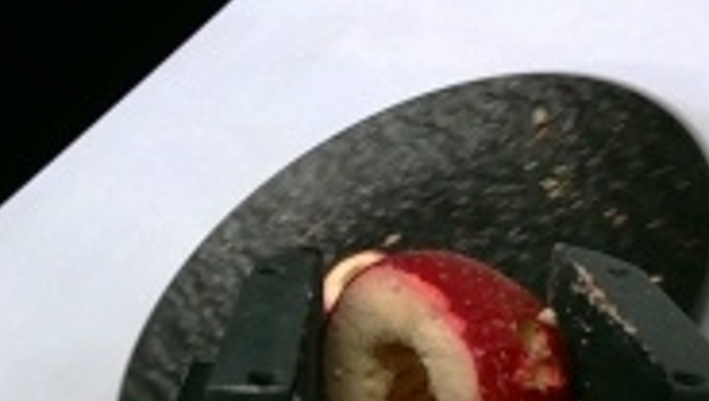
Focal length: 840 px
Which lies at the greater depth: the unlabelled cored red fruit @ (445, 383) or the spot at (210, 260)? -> The spot at (210, 260), it's more distant.
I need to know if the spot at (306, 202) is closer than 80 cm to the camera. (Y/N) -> Y
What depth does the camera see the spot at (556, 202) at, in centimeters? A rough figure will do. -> Estimated at 27 cm.
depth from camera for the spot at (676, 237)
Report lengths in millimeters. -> Its depth is about 223 mm.
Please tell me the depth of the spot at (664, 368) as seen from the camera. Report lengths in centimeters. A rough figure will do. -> 7 cm.
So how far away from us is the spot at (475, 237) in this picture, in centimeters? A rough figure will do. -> Maybe 28 cm.
